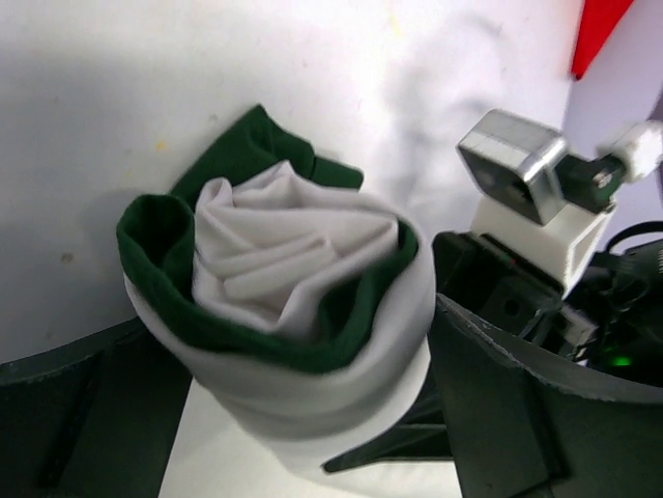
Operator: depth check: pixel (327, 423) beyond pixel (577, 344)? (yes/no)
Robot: No.
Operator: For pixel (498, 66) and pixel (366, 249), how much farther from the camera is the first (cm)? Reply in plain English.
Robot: I'd say 20.8 centimeters.
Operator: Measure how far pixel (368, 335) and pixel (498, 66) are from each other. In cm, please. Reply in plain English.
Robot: Around 30.5 centimeters.
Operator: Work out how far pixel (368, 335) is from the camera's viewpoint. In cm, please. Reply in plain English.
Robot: The camera is 10.6 centimeters from pixel (368, 335).
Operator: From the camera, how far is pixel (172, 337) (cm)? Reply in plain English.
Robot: Looks like 9.7 centimeters.
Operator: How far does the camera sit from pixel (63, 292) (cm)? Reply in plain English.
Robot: Pixel (63, 292) sits about 11.5 centimeters away.
